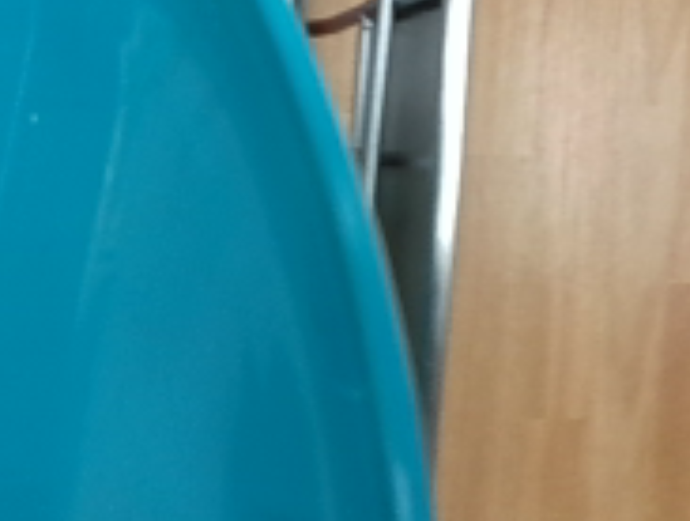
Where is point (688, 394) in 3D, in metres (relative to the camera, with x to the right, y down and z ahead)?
(0.116, 0.045, 0.396)

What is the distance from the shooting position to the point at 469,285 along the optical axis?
36.8 centimetres

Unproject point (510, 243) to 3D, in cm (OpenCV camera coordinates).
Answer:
(5.3, -0.5, 37.2)

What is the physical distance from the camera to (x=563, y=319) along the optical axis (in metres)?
0.379

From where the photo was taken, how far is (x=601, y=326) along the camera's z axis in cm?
38.4

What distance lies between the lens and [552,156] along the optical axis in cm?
37.4

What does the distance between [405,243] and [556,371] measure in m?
0.142

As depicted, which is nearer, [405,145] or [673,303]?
[405,145]

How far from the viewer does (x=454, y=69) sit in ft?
0.759

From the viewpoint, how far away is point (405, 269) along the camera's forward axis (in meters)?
0.255

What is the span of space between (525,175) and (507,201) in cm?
1.1

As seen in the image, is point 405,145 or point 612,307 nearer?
point 405,145

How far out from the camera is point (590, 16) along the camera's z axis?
37.4 centimetres

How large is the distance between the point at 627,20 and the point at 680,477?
0.155 m

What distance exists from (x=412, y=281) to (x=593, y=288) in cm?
15.1

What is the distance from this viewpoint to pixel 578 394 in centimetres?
38.3

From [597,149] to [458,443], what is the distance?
0.348 ft

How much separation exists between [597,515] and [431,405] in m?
0.175

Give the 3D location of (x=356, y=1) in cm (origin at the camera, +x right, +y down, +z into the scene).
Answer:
(0.3, -7.9, 34.9)

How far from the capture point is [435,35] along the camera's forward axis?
0.245m
